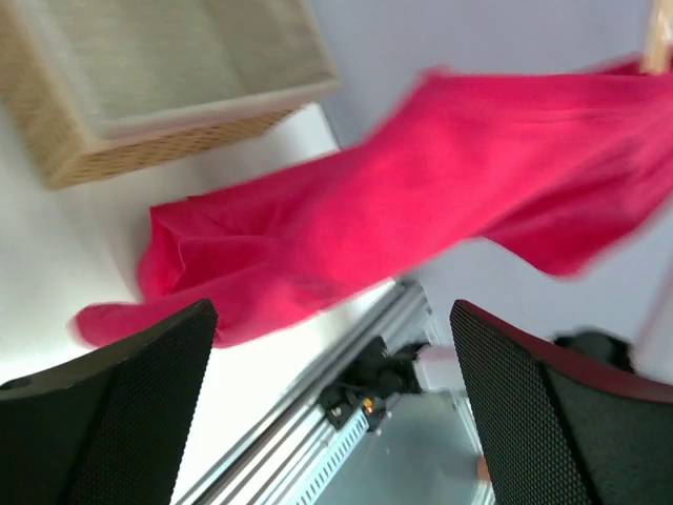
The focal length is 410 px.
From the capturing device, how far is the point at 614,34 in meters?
0.596

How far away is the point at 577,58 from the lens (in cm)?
63.2

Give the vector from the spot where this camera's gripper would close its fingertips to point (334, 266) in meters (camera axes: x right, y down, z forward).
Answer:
(0.000, -0.013, 0.112)

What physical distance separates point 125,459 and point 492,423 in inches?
3.58

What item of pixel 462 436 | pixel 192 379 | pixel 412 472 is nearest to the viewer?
pixel 192 379

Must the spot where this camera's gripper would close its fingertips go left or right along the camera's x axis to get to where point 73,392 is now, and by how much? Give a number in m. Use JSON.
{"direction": "left", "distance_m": 0.044}

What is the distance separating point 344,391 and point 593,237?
0.454 m

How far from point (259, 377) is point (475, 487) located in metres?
0.691

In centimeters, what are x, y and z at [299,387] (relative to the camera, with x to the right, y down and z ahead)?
(-6.1, 20.7, 64.5)

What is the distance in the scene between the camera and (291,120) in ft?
2.495

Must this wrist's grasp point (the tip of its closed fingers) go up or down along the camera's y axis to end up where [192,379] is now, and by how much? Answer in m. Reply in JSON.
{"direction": "down", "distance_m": 0.019}

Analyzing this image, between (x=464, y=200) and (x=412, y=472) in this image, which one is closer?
(x=464, y=200)

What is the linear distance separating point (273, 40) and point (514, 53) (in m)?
0.397

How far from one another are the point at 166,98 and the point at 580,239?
0.546 meters

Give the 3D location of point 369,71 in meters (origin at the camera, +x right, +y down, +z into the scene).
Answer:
(0.064, -0.377, 0.831)

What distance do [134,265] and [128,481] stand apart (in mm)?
456

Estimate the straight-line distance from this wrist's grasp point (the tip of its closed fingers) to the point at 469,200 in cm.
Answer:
13.5

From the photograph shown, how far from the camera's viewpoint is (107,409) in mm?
80

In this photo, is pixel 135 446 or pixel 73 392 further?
pixel 135 446

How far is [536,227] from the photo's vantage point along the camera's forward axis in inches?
16.38

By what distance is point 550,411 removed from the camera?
0.081m

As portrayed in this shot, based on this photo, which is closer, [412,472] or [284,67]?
[284,67]

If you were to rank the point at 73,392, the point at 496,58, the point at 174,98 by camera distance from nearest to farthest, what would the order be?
the point at 73,392 < the point at 174,98 < the point at 496,58

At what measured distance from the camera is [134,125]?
13.69 inches

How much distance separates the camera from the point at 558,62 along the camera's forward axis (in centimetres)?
64.7

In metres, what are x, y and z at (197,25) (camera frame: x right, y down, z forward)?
(-0.219, -0.358, 0.630)

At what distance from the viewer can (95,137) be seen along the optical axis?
0.341 metres
